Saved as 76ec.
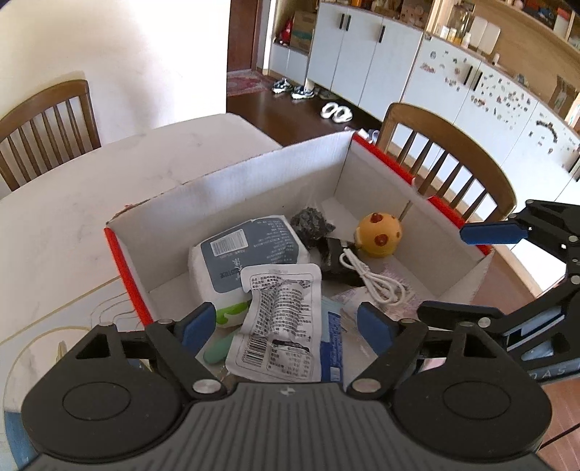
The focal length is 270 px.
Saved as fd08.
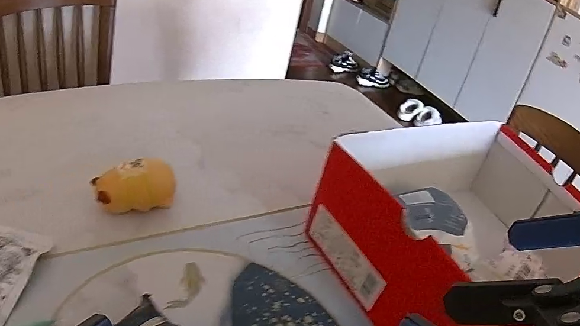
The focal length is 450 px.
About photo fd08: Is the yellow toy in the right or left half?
left
